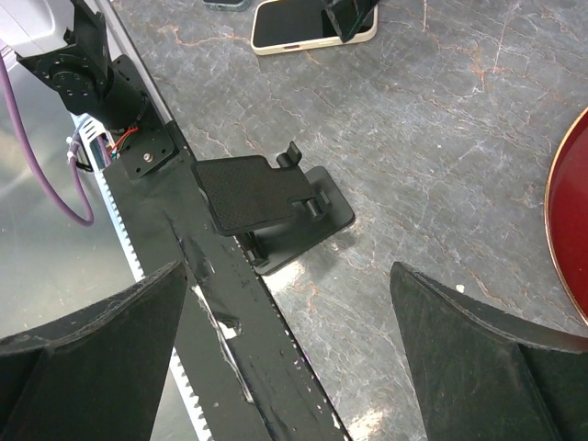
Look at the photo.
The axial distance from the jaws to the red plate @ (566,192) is 129 millimetres.
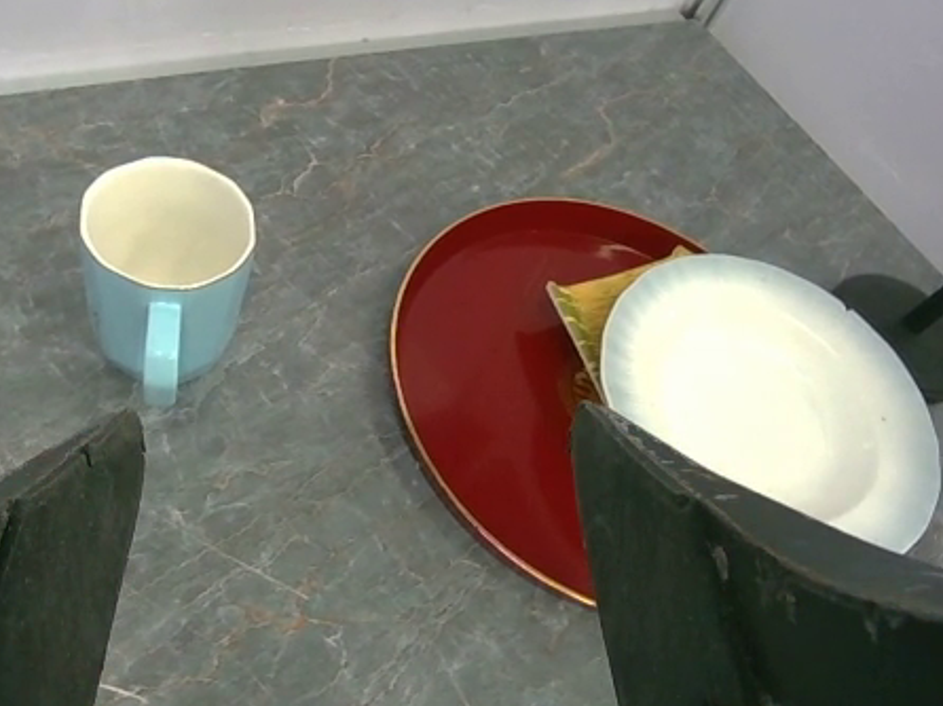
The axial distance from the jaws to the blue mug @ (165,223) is 233 millimetres.
